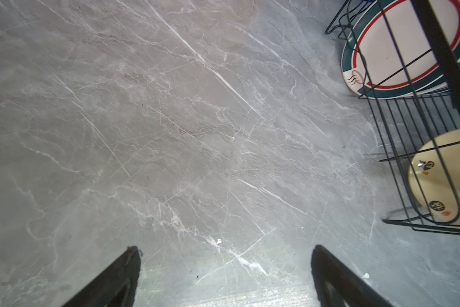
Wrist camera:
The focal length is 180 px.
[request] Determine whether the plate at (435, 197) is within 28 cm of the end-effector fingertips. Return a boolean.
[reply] false
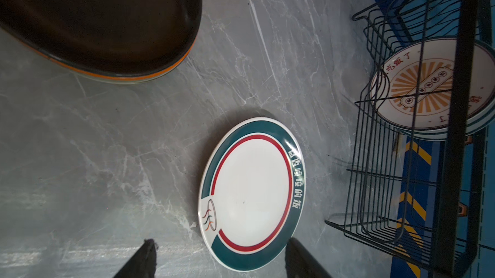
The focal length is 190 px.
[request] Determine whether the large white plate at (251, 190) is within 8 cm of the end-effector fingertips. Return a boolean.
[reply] false
